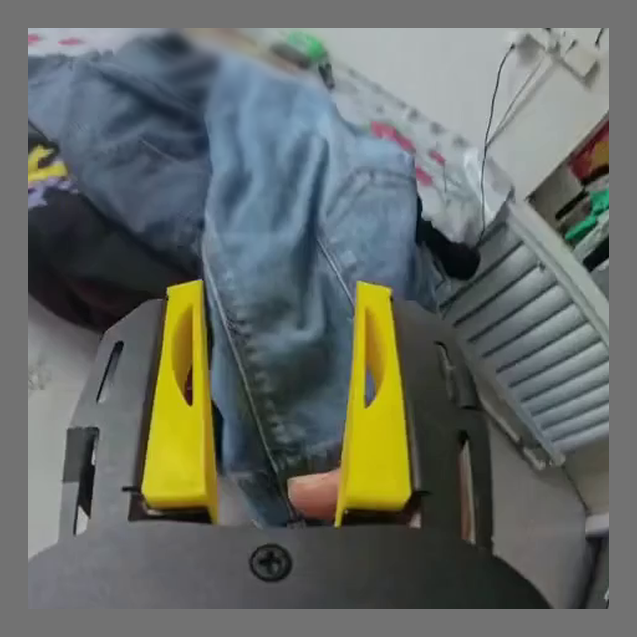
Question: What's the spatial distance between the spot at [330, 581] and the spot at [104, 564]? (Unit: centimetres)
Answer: Approx. 4 cm.

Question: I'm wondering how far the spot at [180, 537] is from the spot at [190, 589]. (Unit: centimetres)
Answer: Approx. 1 cm.

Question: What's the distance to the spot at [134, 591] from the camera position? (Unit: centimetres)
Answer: Approx. 4 cm.

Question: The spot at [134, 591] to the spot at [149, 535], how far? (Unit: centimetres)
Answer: Approx. 1 cm.

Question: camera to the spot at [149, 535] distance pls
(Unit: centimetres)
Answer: Approx. 5 cm.

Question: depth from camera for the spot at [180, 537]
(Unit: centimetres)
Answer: Approx. 5 cm.

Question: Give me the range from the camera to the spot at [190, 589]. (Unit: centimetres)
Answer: Approx. 4 cm.

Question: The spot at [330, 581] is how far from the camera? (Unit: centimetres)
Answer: Approx. 5 cm.

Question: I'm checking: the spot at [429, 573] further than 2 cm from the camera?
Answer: Yes.

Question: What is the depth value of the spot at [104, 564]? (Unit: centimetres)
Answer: Approx. 4 cm.

